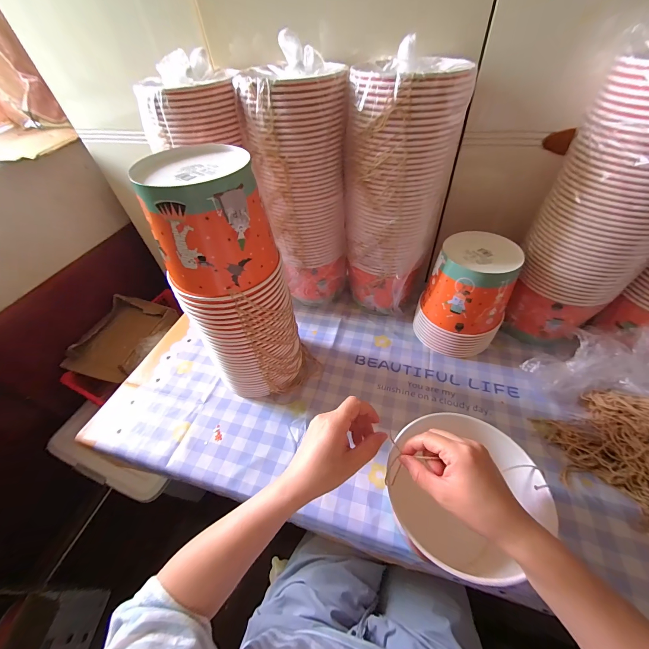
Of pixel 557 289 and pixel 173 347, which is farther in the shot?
pixel 173 347

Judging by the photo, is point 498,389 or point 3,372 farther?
point 3,372

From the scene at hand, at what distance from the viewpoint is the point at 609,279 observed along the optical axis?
17.07 inches

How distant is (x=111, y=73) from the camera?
1.37 m

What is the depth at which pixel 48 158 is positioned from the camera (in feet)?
2.64

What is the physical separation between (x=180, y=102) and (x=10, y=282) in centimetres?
98.3

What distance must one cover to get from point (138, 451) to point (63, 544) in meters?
0.94

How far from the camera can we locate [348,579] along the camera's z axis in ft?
1.51

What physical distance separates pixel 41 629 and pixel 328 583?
0.82 meters

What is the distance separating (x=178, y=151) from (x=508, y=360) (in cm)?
66.4

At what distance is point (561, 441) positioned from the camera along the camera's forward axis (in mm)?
447

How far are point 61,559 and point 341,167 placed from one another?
1.50 meters

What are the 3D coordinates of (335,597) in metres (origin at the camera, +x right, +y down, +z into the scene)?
(0.017, 0.428, 0.441)

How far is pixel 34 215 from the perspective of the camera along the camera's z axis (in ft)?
2.94

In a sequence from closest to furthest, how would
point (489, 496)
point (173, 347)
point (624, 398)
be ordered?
1. point (489, 496)
2. point (624, 398)
3. point (173, 347)

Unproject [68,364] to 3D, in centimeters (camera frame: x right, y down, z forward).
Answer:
(-80.5, 12.5, 88.6)

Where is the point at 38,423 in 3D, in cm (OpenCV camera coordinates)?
(-100.9, 34.8, 99.5)

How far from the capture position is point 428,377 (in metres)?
0.56

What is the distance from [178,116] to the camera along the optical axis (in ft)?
1.43

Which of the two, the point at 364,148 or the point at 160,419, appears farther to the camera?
the point at 160,419

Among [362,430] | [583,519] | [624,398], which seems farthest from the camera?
[624,398]

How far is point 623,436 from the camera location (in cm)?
41.6

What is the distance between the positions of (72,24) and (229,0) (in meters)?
1.30
